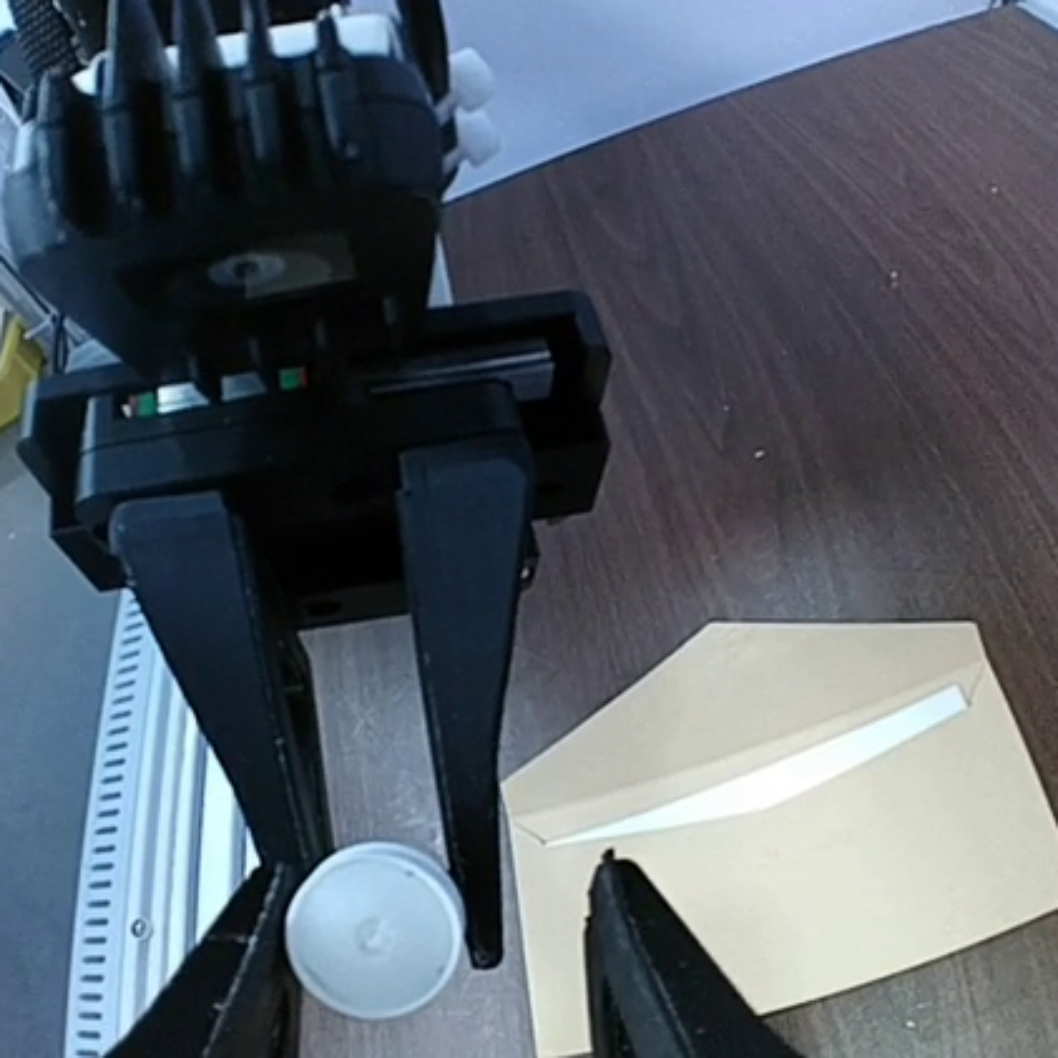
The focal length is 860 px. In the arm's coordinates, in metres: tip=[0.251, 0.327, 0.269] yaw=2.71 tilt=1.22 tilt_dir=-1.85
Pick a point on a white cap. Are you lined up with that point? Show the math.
White cap: pixel (370, 933)
Where the gripper would land if lowered vertically: (443, 906)
Gap right in the image ≈ 0.000 m
Gap up in the image ≈ -0.007 m
Image right, in the arm's axes = (cos(yaw), sin(yaw)) = (cos(2.71), sin(2.71)) = (-0.908, 0.418)
Image up, in the arm's axes = (-sin(yaw), cos(yaw)) = (-0.418, -0.908)
Move = gap right × image right + gap up × image up = 0.000 × (-0.908, 0.418) + (-0.007) × (-0.418, -0.908) = (0.003, 0.006) m
New position = tip + move = (0.251, 0.327) + (0.003, 0.006) = (0.254, 0.333) m
Length of the move = √(0.003² + 0.006²) = 0.007 m
Lined up (within 0.02 m)? 0.007 < 0.02, so yes
